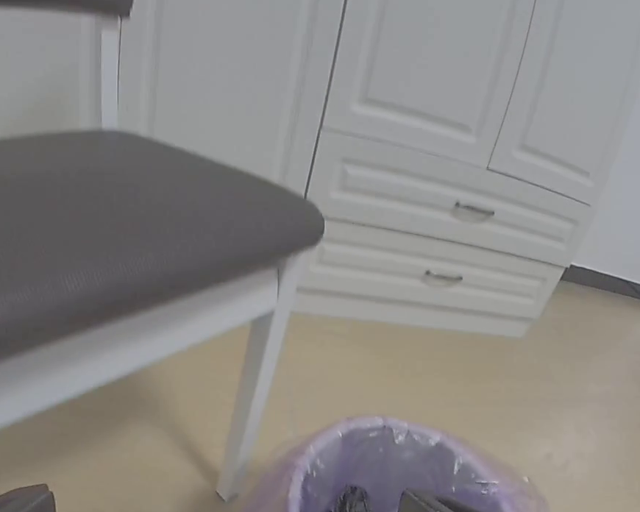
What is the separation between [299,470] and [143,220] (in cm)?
24.6

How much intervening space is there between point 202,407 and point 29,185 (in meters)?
0.51

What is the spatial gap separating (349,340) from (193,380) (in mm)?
405

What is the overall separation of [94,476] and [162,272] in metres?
0.46

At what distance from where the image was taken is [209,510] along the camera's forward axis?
1.470 feet

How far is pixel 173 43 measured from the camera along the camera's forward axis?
626 mm

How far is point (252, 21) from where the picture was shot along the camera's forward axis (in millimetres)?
642

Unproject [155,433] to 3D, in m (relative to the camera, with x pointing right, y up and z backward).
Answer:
(-0.257, -0.287, -0.531)

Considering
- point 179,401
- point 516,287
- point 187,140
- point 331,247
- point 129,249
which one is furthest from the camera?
point 516,287

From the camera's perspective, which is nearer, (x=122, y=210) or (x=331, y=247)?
(x=122, y=210)

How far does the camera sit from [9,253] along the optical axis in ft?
0.48

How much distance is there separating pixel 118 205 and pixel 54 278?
95 mm

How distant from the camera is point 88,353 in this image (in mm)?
181

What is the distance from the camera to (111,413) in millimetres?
537

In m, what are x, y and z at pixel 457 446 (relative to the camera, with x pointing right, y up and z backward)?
(0.156, -0.196, -0.380)

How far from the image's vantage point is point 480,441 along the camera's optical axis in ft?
2.38

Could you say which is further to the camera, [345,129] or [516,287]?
[516,287]

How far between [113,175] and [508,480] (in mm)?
480

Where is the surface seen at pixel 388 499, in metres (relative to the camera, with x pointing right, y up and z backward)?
(0.088, -0.264, -0.379)

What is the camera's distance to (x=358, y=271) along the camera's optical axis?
0.94 meters

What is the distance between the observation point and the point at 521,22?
732 mm

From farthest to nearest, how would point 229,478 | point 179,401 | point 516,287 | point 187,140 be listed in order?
point 516,287, point 187,140, point 179,401, point 229,478

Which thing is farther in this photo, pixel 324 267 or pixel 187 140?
pixel 324 267
